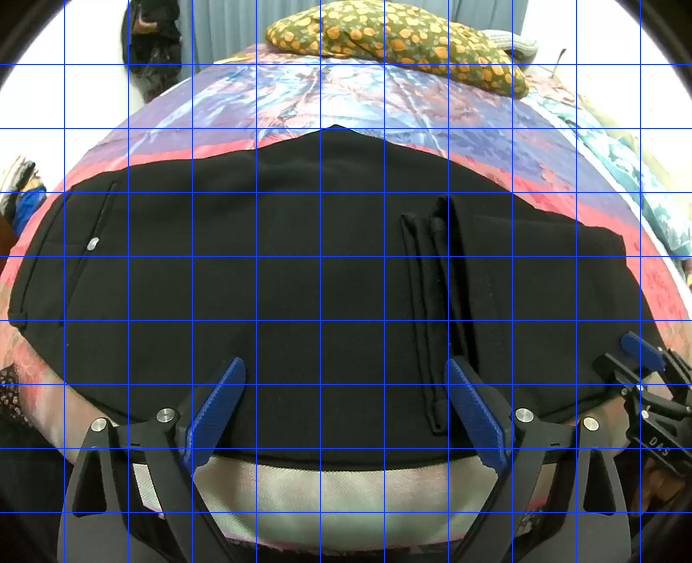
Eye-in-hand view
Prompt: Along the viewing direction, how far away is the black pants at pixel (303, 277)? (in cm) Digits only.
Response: 13.9

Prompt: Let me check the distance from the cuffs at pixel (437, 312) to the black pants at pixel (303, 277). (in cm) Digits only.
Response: 7.1

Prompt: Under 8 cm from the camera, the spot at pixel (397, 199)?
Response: Nope.

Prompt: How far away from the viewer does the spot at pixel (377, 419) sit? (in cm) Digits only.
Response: 10.6

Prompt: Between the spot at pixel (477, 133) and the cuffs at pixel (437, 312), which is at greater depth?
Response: spot at pixel (477, 133)

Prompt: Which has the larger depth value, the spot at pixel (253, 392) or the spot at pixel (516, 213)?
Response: spot at pixel (516, 213)

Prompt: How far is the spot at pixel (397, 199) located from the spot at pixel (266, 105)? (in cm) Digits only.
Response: 32.5

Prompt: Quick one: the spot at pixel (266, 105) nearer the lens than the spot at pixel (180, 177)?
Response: Nope.

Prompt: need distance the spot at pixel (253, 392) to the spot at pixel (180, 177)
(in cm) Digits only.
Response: 16.5

